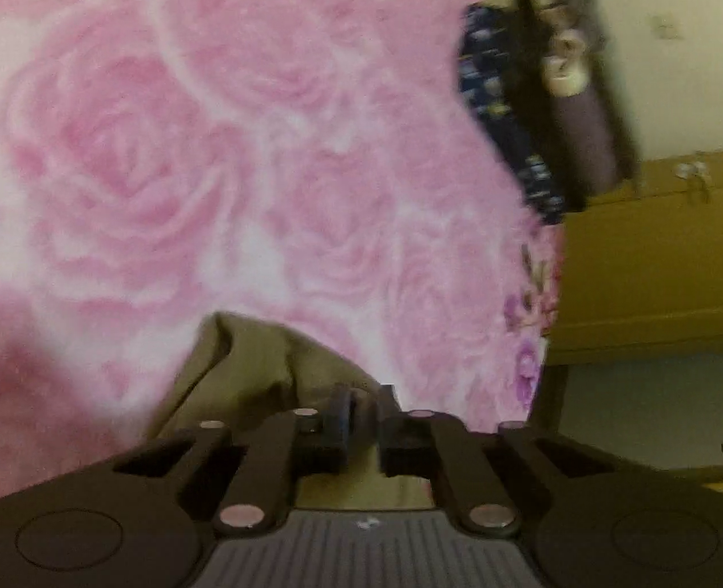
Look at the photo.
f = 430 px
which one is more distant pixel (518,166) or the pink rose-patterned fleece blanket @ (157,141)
Pixel (518,166)
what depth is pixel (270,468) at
Roughly 3 inches
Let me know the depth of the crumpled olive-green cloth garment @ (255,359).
Roughly 7 inches
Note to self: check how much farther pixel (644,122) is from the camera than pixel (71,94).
Roughly 47 inches
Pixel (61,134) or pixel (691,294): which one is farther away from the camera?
Pixel (691,294)
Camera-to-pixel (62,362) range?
Roughly 5 inches
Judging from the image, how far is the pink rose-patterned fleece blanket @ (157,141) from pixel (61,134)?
Roughly 2 inches
